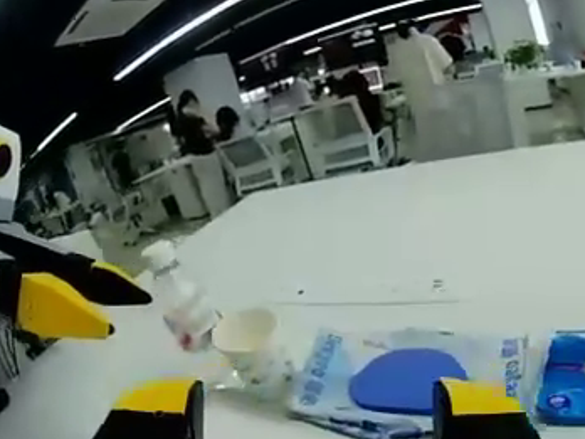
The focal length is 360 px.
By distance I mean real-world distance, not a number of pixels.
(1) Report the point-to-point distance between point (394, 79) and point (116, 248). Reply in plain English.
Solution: That's roughly 393.3 cm.
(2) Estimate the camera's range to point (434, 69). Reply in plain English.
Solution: Close to 227.5 cm.
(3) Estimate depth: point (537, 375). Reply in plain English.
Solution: Its depth is about 20.8 cm.
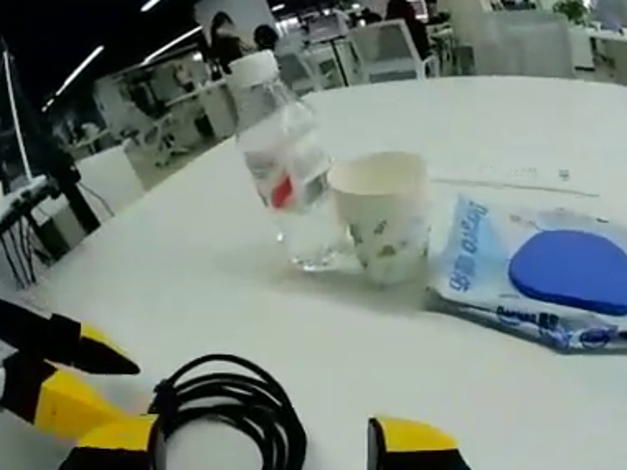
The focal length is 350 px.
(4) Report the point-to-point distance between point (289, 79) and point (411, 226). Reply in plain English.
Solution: That's roughly 287.5 cm.
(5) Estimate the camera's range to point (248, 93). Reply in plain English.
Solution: Close to 22.5 cm.
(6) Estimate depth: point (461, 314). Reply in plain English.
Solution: Its depth is about 20.9 cm.
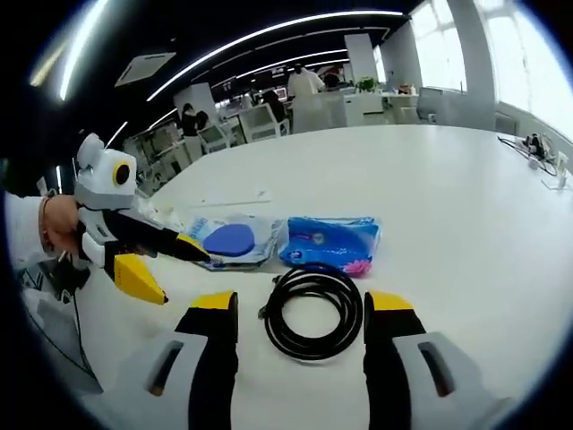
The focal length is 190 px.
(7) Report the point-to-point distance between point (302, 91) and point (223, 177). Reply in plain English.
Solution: That's roughly 219.2 cm.
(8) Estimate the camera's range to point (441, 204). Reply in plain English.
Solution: Close to 27.9 cm.
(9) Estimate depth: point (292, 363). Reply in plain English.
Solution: Its depth is about 14.8 cm.
